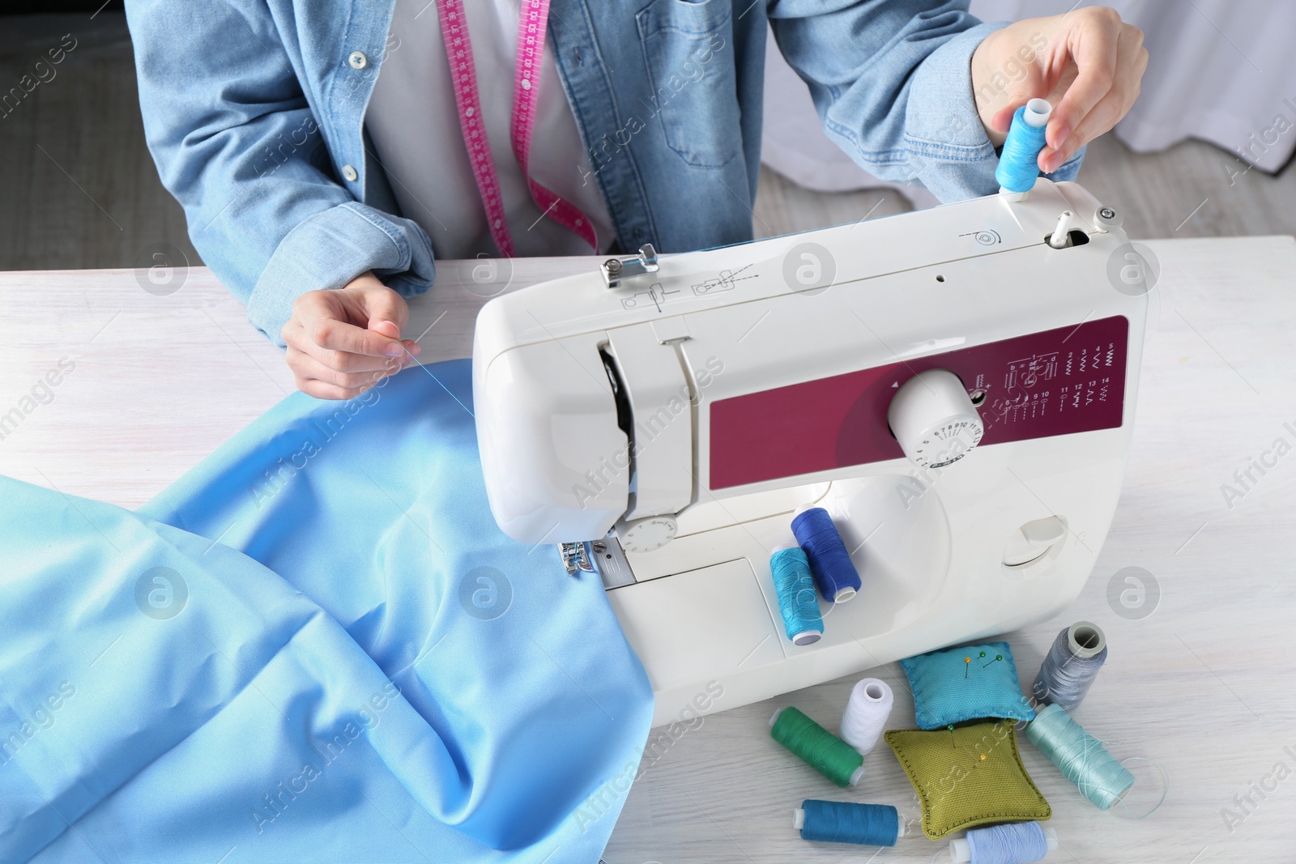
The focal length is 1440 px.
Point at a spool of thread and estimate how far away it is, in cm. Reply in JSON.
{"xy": [848, 823], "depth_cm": 75.5}
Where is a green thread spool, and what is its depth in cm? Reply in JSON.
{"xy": [816, 746], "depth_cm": 78.0}
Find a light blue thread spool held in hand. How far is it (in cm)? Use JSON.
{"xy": [1023, 148], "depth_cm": 70.1}
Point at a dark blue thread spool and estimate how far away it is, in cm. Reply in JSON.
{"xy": [827, 555], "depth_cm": 78.9}
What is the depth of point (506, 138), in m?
1.03
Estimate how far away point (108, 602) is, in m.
0.77
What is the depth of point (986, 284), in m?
0.69
